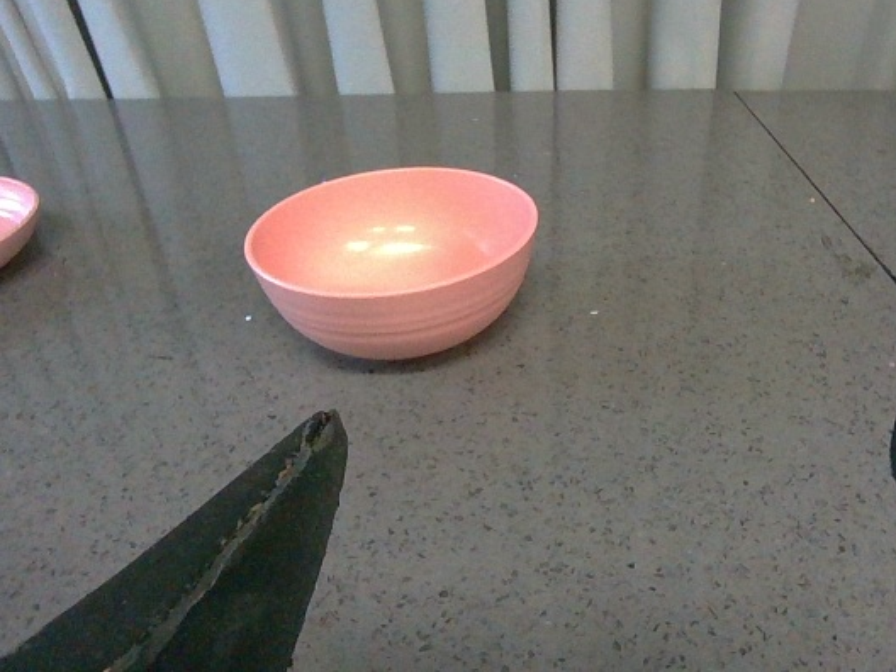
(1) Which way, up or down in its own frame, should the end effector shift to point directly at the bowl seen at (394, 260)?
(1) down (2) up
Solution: 1
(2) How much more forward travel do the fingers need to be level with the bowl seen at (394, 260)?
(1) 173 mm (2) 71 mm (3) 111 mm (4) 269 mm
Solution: 4
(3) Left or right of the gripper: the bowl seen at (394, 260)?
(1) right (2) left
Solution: 2
